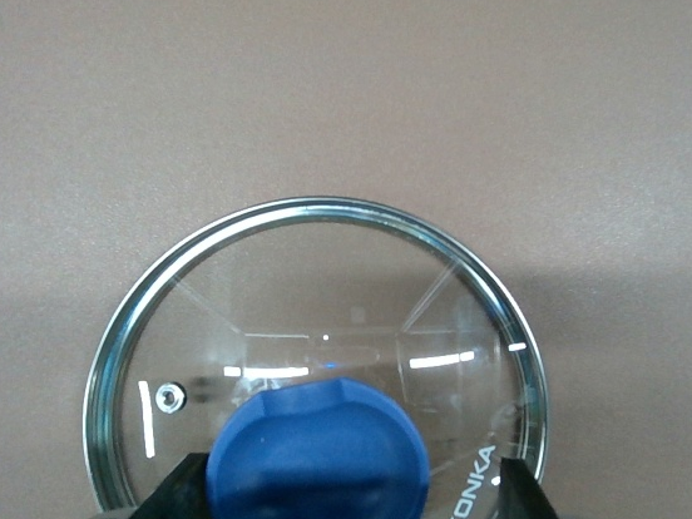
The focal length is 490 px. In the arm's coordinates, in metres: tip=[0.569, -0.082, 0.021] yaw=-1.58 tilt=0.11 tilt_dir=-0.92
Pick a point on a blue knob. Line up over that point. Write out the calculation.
Blue knob: at (317, 478)
Going straight down, the gripper lands at: (357, 486)
Gap right in the picture ~ -0.011 m
Gap up in the picture ~ 0.016 m
Picture right, in the arm's axes = (cos(yaw), sin(yaw)) = (cos(-1.58), sin(-1.58)) = (-0.009, -1.000)
Picture up, in the arm's axes = (-sin(yaw), cos(yaw)) = (1.000, -0.009)
Move = gap right * picture right + gap up * picture up = -0.011 * (-0.009, -1.000) + 0.016 * (1.000, -0.009) = (0.016, 0.011) m
New position = tip + move = (0.569, -0.082) + (0.016, 0.011) = (0.585, -0.071) m
Distance to move = sqrt(0.016**2 + 0.011**2) = 0.019 m
Lined up already (within 0.02 m)? 0.019 < 0.02, so yes
